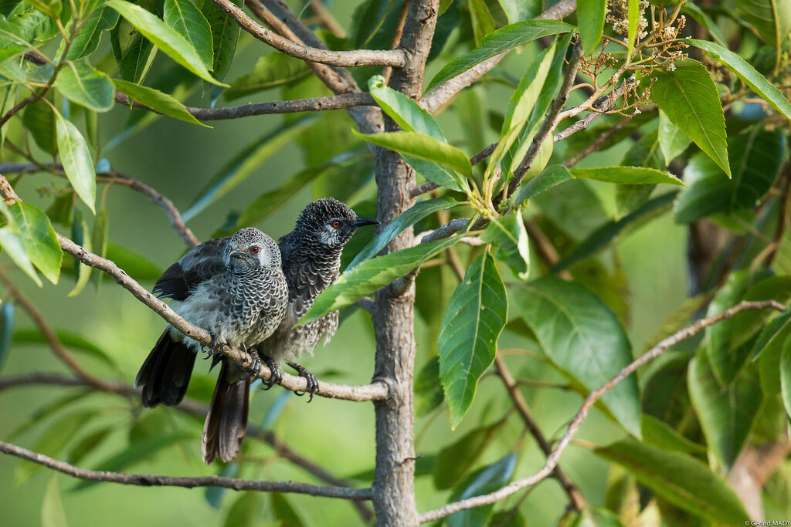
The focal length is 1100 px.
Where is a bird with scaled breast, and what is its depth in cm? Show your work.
Pixel: (286, 339)
Endpoints: (202, 454), (347, 207)
Apparent size = sqrt((347 - 202)^2 + (454 - 207)^2) = 286 px
Actual size: about 22.0 cm
Depth = focal length * actual size / apparent size = 1100 * 22.0 / 286 = 84.6 cm
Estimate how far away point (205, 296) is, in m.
0.79
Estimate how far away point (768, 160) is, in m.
0.83
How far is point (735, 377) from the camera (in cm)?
82.6
